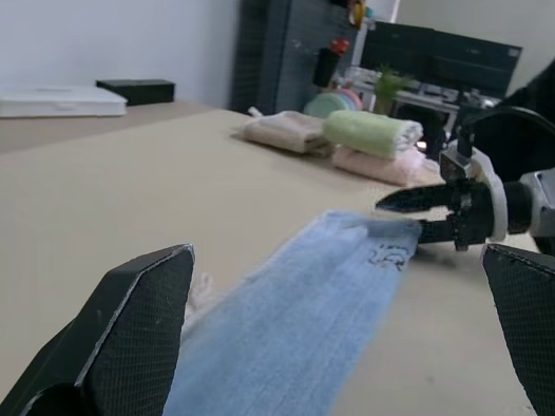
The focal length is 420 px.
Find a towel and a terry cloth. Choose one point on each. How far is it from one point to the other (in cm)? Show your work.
Towel: at (265, 363), depth ≈ 21.7 cm
Terry cloth: at (399, 172), depth ≈ 61.7 cm
Offset in the image plane ≈ 22.3 cm
Depth offset = 61.7 − 21.7 = 40.0 cm
Total distance = √(offset in the image plane² + depth offset²) = √(22.3² + 40.0²) = 45.8 cm
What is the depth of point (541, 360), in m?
0.077
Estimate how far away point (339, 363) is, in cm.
23.9
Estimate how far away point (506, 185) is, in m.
0.381
